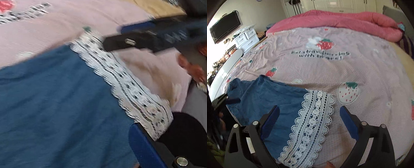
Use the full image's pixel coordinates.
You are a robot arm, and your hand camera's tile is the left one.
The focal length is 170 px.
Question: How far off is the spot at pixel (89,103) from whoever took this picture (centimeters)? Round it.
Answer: 22 centimeters

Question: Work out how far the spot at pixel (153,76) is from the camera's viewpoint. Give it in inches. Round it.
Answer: 13 inches

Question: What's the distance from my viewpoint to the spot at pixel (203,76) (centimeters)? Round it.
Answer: 20 centimeters

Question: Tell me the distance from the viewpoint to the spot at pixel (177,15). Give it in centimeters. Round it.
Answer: 18 centimeters

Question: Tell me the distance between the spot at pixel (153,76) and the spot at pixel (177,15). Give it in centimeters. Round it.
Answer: 15 centimeters

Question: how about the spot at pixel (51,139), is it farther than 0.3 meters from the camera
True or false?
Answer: false

